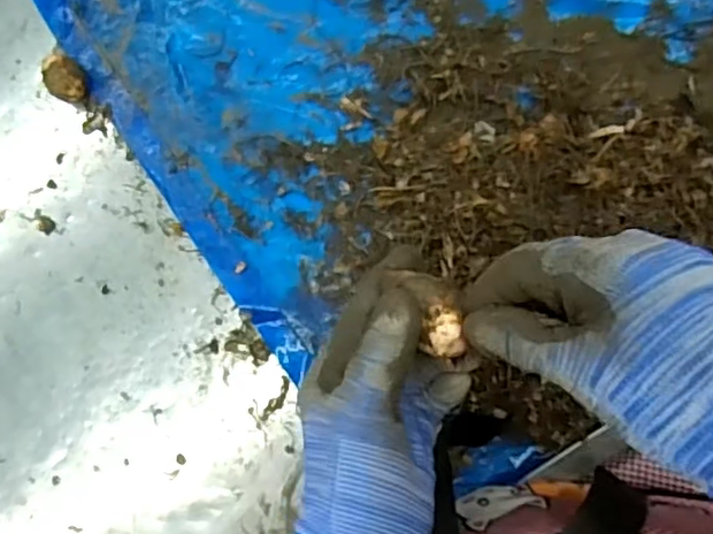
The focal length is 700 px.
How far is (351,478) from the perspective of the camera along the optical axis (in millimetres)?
329

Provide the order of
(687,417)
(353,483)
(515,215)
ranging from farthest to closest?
1. (515,215)
2. (353,483)
3. (687,417)

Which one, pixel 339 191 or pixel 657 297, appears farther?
pixel 339 191

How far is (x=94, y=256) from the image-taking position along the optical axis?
561mm

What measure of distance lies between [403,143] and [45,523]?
0.420 m

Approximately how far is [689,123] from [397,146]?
0.205 m

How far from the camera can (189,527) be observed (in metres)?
0.549

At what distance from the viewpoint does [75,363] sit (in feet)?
1.826

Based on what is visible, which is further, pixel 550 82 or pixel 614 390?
pixel 550 82

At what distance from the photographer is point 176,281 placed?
22.04 inches

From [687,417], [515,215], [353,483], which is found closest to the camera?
[687,417]

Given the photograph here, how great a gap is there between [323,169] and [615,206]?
21.4 cm

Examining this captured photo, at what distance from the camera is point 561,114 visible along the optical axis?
540mm

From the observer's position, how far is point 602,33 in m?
0.555

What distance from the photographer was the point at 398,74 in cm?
55.5

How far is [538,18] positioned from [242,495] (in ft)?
1.442

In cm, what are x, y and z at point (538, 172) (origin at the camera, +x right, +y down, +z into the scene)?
(12.7, -6.9, 51.9)

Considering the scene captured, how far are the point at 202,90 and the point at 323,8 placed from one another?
0.390 ft

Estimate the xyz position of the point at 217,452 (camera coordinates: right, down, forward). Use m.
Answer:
(-0.112, 0.146, 0.550)

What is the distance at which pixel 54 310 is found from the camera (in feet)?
1.833

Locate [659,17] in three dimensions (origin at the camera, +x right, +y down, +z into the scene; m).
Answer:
(0.225, -0.190, 0.555)

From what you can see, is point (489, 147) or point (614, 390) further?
point (489, 147)

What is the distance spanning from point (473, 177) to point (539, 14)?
14.5cm
